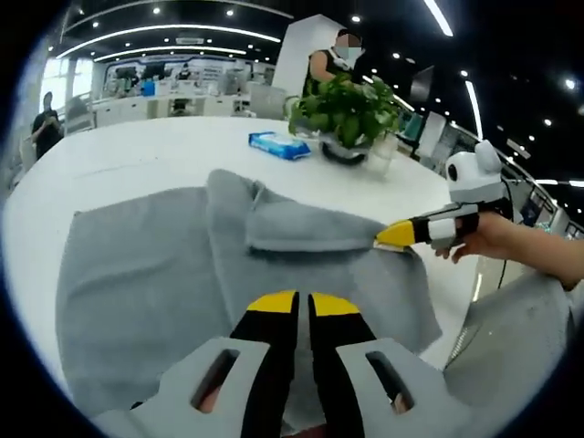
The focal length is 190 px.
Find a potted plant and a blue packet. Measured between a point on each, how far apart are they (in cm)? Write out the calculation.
Potted plant: pixel (345, 114), depth: about 47.8 cm
Blue packet: pixel (279, 144), depth: about 50.8 cm
Gap across the image: about 20.0 cm
Depth gap = 50.8 - 47.8 = 3.0 cm
Straight-line distance = sqrt(gap across the image^2 + depth gap^2) = sqrt(20.0^2 + 3.0^2) = 20.2 cm
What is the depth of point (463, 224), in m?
0.16
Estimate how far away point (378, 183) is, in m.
0.54
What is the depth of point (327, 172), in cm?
50.8
